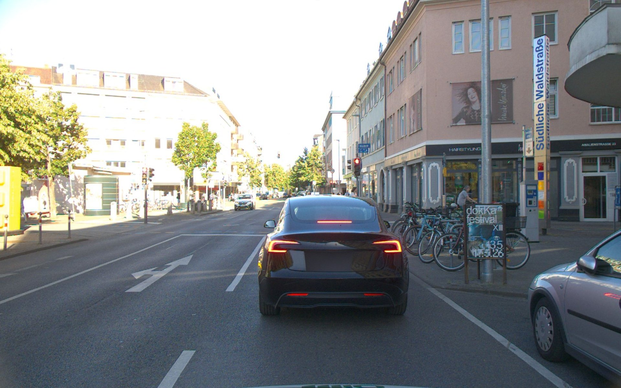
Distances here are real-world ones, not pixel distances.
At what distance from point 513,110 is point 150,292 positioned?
74.2 feet

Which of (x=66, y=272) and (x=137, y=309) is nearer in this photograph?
(x=137, y=309)

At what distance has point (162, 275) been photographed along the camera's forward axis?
962 cm

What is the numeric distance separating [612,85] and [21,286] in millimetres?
12609

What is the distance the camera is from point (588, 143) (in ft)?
81.8

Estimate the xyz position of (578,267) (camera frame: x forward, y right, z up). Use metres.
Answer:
(4.49, 2.27, -0.63)

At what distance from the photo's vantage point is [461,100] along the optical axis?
26.9 meters

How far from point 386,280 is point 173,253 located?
8.81 meters

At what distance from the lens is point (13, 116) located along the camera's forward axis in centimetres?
2083

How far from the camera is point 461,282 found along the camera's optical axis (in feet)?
28.3

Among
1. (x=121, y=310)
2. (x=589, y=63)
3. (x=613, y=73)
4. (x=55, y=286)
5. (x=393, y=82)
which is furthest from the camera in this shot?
(x=393, y=82)

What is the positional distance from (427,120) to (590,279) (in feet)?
78.7

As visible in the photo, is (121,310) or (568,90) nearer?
(121,310)

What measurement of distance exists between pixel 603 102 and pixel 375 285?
11337mm

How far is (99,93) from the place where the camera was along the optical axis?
77759mm

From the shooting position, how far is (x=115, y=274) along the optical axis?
997cm

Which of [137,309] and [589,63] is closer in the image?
[137,309]

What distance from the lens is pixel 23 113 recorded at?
21721 millimetres

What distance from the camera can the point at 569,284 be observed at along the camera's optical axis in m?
4.52

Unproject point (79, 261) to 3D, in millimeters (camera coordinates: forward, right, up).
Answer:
(12498, -5656, -1607)

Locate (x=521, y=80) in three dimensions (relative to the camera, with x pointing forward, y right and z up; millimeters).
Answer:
(26022, 10258, 5224)

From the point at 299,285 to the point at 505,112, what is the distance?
911 inches

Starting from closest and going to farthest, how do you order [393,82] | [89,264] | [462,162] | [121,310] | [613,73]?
[121,310] < [613,73] < [89,264] < [462,162] < [393,82]
